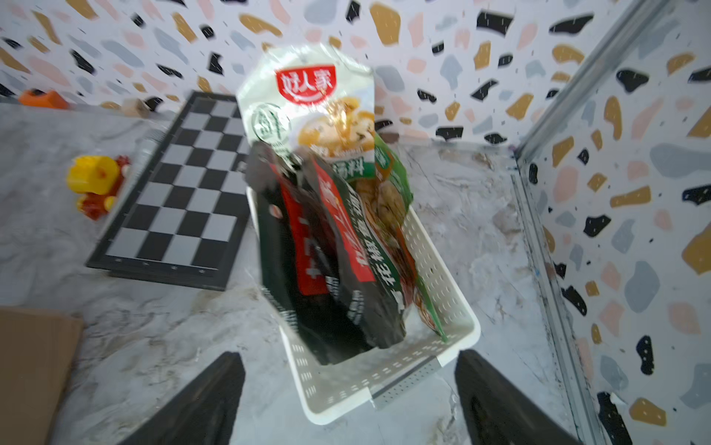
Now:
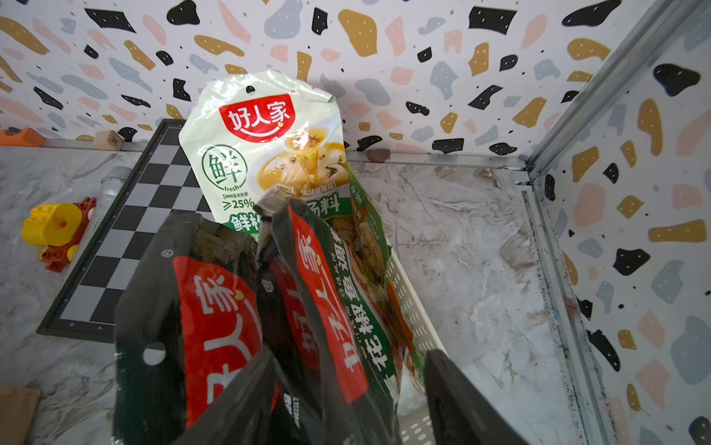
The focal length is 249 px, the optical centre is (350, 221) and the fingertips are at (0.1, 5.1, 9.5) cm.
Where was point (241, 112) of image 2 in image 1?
[292, 77]
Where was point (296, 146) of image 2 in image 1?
[334, 111]
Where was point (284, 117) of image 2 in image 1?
[327, 85]
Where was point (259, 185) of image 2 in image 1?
[299, 142]
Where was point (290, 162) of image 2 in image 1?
[327, 125]
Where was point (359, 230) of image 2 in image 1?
[379, 190]
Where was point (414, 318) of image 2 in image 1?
[426, 261]
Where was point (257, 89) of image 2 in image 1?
[309, 57]
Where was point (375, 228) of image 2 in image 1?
[398, 182]
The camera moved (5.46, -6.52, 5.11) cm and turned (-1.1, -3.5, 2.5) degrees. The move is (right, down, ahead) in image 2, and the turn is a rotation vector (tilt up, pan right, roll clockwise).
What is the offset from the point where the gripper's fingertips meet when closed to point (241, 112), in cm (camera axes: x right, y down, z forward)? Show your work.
Match in image 1: (292, 77)
Lens distortion: small
With the camera's turn undone = (292, 77) rotated by (1.1, 3.5, -2.5) degrees = (301, 75)
Disparity in x = 301 − 241 = 60 px
Pixels from centre = 301 − 350 = -49 px
Depth = (focal length × move right − pixels from centre × move ahead) / disparity = (249 × 5.46 − (-49) × 5.11) / 60 = (1359.54 − (-250.39)) / 60 = 1609.93 / 60 = 26.8 cm
Right of the camera ≈ -11.7 cm
Down from the camera ≈ -10.9 cm
From the fingertips = (right, down, depth) − fingertips = (-11.7, -10.9, 26.8) − (0.1, 5.1, 9.5) = (-11.8, -16.0, 17.3) cm
Would closing now pinch that exact spot? no
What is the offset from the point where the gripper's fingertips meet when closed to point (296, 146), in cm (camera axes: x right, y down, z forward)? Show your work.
Match in image 1: (334, 111)
Lens distortion: small
With the camera's turn undone = (334, 111) rotated by (1.1, 3.5, -2.5) degrees = (344, 106)
Disparity in x = 344 − 296 = 48 px
Pixels from centre = 344 − 350 = -6 px
Depth = (focal length × move right − pixels from centre × move ahead) / disparity = (249 × 5.46 − (-6) × 5.11) / 48 = (1359.54 − (-30.66)) / 48 = 1390.2 / 48 = 29.0 cm
Right of the camera ≈ -6.3 cm
Down from the camera ≈ -8.1 cm
From the fingertips = (right, down, depth) − fingertips = (-6.3, -8.1, 29.0) − (0.1, 5.1, 9.5) = (-6.4, -13.2, 19.5) cm
Would closing now pinch that exact spot? no
